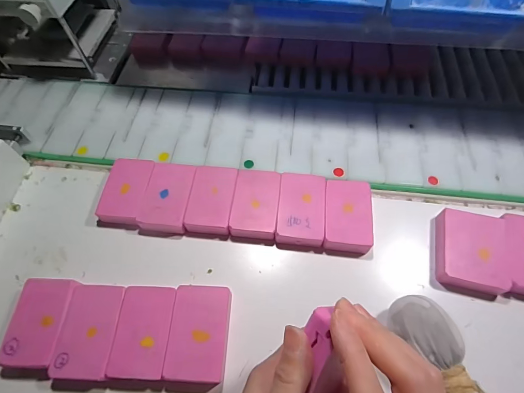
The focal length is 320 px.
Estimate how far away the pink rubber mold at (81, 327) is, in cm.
26.2
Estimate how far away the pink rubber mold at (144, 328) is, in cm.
25.9
